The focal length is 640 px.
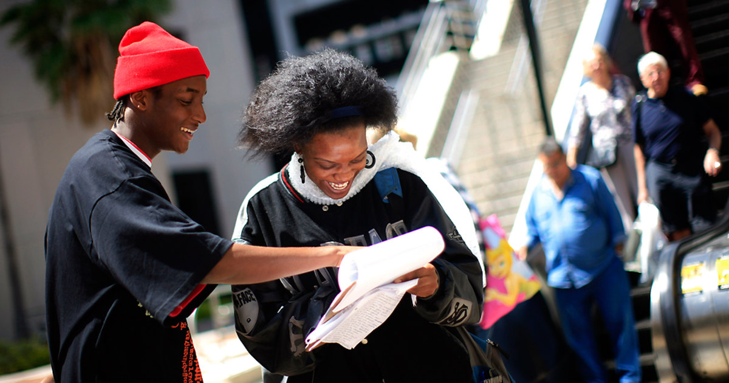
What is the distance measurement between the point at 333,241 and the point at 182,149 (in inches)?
22.4

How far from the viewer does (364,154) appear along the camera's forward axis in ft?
7.11

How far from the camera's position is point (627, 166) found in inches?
244

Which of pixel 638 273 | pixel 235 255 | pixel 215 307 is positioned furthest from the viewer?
pixel 215 307

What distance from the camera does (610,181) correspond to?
6.37 m

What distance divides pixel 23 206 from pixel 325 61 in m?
15.1

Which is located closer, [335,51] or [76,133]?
[335,51]

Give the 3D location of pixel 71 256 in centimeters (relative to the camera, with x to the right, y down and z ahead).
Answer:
(-80, 18, 175)

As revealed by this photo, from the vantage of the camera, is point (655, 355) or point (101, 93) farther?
point (101, 93)

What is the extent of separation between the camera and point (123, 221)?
1610 mm

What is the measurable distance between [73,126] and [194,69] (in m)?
15.6

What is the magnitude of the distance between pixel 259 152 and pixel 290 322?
63cm

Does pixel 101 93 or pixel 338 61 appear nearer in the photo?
pixel 338 61

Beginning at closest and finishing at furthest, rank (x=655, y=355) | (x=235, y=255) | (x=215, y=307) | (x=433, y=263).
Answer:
(x=235, y=255)
(x=433, y=263)
(x=655, y=355)
(x=215, y=307)

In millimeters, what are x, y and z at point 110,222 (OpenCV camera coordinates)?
(-648, 78, 1623)

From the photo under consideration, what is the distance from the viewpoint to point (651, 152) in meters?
5.17

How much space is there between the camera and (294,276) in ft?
6.95

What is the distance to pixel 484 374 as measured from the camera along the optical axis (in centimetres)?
223

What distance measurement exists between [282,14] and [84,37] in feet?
29.0

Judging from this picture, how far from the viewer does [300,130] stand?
211cm

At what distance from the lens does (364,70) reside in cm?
226

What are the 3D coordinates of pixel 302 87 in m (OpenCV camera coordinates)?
(-0.21, -0.35, 2.12)

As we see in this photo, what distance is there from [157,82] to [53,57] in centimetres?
1360
